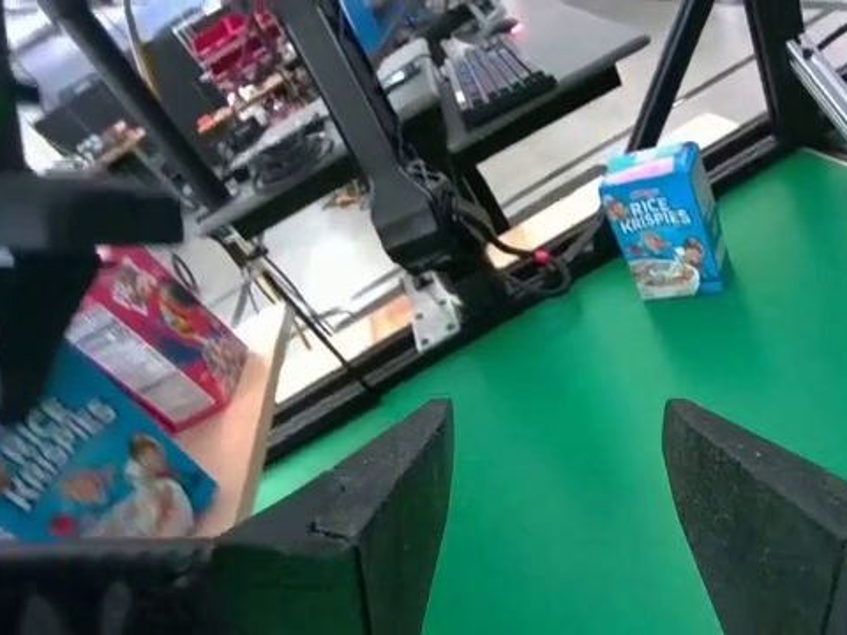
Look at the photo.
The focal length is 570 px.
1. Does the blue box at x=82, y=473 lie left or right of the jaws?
Easy: left.
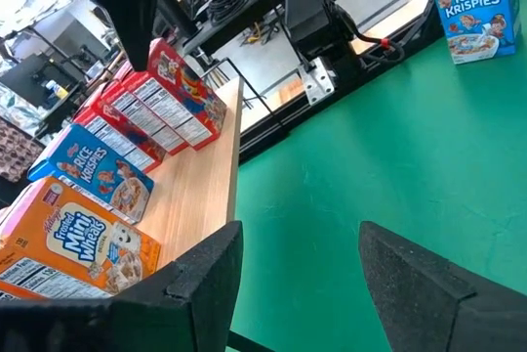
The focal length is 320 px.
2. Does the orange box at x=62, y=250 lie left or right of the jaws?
Easy: left.
